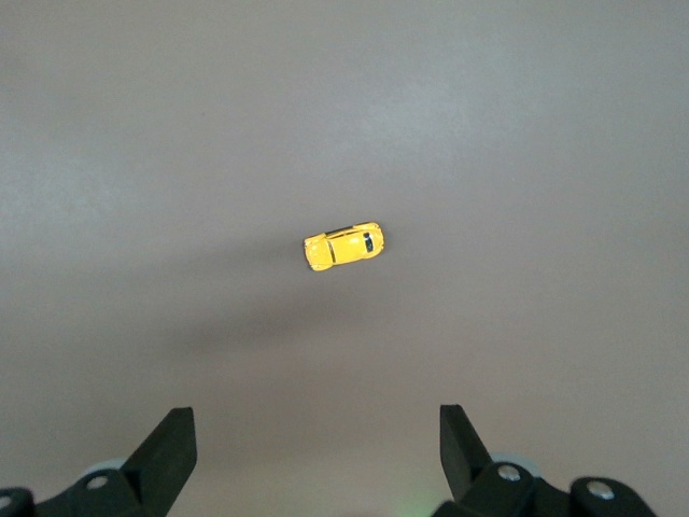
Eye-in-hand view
Based on the wrist camera, what up or down move of the end effector aligns it with the yellow beetle car? A rough figure will do.
up: 0.04 metres
Quick one: depth of the yellow beetle car? A rough figure will do.
about 0.55 metres
Compared with the jaws, is the yellow beetle car on the left or the right?
right
